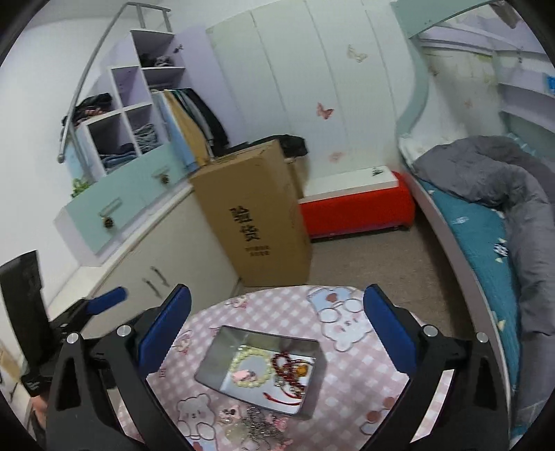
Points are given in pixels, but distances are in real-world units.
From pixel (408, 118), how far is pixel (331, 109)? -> The distance is about 57.4 centimeters.
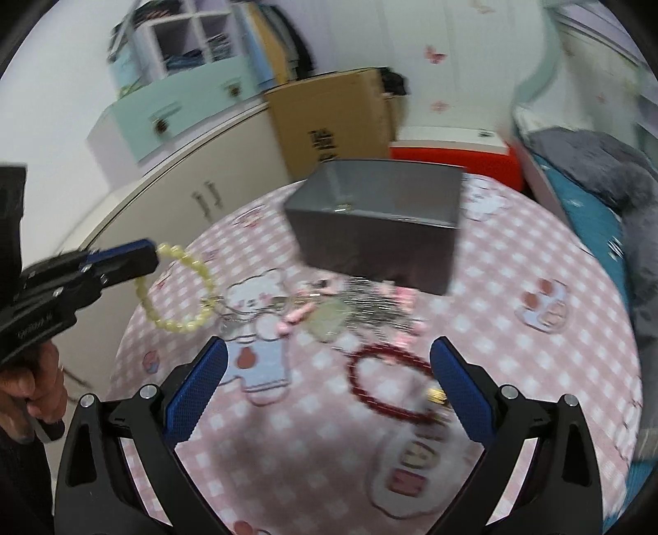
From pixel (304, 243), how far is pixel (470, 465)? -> The distance is about 21.3 centimeters.
